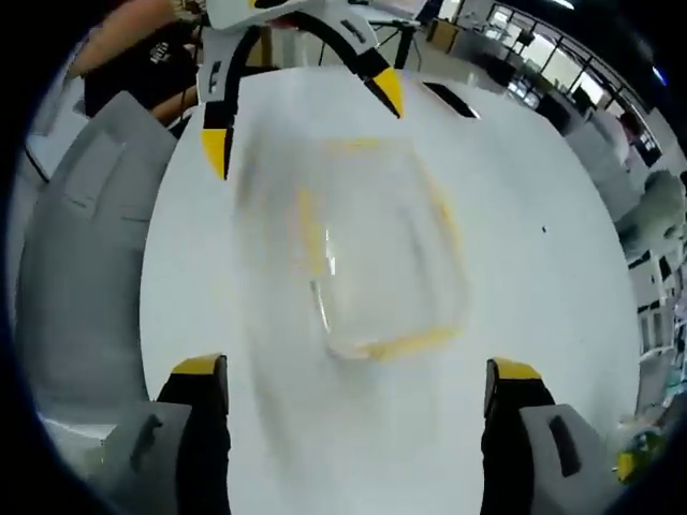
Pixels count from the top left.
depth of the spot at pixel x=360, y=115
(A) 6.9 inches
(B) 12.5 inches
B

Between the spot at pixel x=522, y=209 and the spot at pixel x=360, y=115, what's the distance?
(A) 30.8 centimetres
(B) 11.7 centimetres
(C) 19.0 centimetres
A

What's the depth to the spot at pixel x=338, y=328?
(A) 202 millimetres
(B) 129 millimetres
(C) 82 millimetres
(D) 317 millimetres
A

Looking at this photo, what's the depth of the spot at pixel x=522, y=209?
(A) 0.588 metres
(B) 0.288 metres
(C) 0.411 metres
B

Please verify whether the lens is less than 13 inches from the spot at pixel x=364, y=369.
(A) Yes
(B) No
A

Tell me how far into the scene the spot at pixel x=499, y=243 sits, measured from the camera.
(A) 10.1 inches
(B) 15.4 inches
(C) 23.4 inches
A

